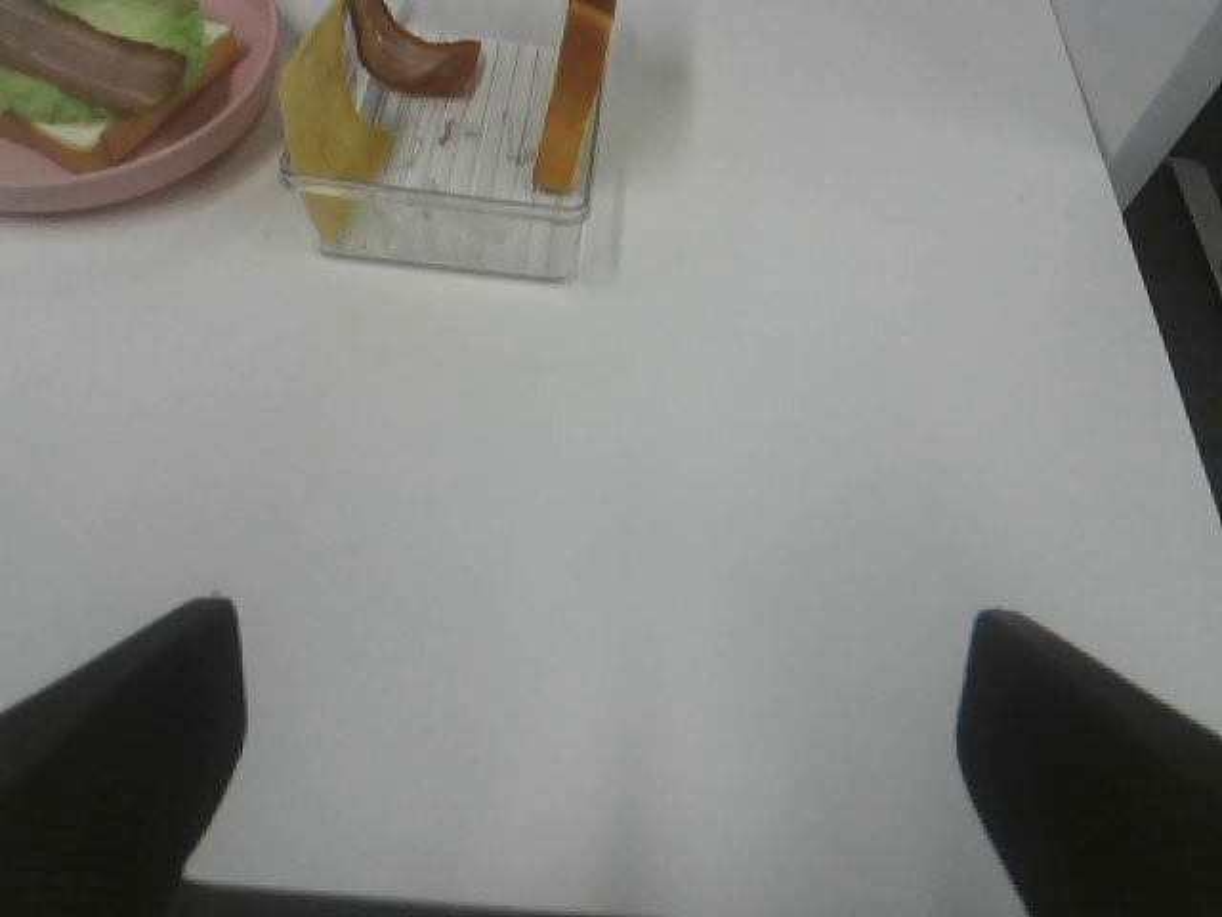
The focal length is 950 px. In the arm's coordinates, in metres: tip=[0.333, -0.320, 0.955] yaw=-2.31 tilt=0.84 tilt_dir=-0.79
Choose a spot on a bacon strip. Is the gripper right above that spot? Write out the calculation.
Bacon strip: pixel (125, 75)
Where the gripper would land: (559, 825)
Error right in the image ≈ -0.207 m
Error up in the image ≈ 0.322 m
Image right, in the arm's axes = (cos(yaw), sin(yaw)) = (cos(-2.31), sin(-2.31)) = (-0.674, -0.739)
Image up, in the arm's axes = (-sin(yaw), cos(yaw)) = (0.739, -0.674)
Move = error right · image right + error up · image up = -0.207 · (-0.674, -0.739) + 0.322 · (0.739, -0.674) = (0.377, -0.064) m
Goal = tip + move = (0.333, -0.320) + (0.377, -0.064) = (0.710, -0.384) m
Distance to move = √(0.377² + (-0.064)²) = 0.382 m
Lined up (within 0.02 m)? 0.382 ≥ 0.02, so no
